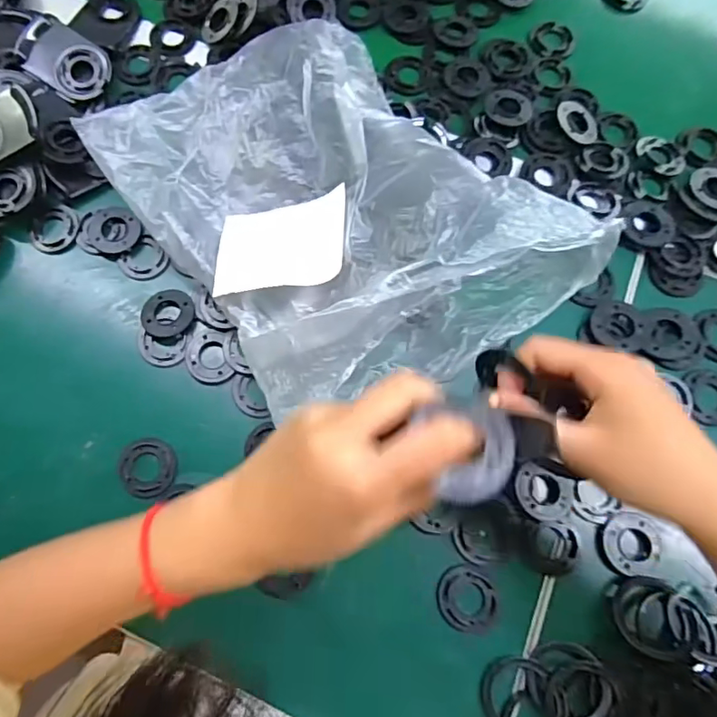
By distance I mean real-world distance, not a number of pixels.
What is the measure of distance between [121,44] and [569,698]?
65.0 cm

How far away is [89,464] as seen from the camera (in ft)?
1.261

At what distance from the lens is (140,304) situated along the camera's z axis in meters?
0.419

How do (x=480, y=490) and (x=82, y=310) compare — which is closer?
(x=480, y=490)

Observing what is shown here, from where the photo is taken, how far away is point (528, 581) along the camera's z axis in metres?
0.422

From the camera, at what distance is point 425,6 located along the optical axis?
528 mm

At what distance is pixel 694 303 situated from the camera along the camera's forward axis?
1.618 feet

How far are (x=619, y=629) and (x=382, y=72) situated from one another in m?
0.501

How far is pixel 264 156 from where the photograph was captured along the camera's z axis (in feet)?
1.298

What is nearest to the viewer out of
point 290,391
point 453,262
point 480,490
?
point 480,490

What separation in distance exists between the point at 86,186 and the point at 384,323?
311mm

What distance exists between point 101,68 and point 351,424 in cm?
42.7

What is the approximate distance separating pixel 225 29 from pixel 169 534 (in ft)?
1.493

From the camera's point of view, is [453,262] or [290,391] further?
[290,391]

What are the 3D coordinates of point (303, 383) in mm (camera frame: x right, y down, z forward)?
(-35, 14, 311)

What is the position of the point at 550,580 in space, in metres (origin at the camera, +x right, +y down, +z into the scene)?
(0.135, 0.161, 0.423)

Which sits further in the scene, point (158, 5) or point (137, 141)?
point (158, 5)

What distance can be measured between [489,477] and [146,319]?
0.972 feet

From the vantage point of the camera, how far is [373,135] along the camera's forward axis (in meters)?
0.412

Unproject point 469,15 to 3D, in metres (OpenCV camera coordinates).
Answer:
(0.105, -0.343, 0.539)

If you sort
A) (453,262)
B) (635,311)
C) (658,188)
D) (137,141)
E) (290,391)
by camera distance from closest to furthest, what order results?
1. (453,262)
2. (290,391)
3. (137,141)
4. (635,311)
5. (658,188)

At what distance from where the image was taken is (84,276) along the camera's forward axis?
1.368 ft

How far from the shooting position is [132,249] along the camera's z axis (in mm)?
423
